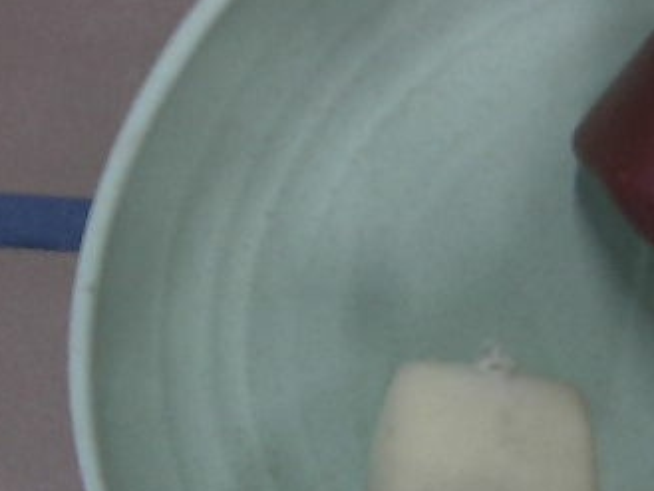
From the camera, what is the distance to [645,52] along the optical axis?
0.12 meters

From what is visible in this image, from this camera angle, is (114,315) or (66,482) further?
(66,482)

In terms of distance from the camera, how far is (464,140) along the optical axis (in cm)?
14.5

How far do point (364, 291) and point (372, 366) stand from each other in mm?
15

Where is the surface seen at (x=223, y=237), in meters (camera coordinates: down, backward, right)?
(-0.001, -0.149, -0.016)

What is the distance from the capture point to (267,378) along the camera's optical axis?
16.2cm

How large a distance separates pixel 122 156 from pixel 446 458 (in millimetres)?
62

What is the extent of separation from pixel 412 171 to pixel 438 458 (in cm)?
4.5

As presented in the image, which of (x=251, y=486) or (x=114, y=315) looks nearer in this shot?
(x=114, y=315)

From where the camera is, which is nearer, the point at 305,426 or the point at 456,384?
the point at 456,384

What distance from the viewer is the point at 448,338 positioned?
0.16m

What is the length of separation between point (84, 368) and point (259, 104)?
4.7 cm

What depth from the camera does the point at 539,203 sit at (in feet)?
0.49

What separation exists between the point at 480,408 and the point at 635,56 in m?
0.06

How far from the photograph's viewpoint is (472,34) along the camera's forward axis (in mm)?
138

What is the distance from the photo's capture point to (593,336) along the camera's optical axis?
156 mm

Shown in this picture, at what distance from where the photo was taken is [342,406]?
16.4 centimetres

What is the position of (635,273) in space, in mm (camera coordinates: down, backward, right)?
(5, -151, 52)

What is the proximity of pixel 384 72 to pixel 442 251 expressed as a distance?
3.2 cm

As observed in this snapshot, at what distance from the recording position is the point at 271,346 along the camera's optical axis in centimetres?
16.0

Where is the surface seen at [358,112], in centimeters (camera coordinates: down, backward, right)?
(-2.1, -14.3, 0.5)
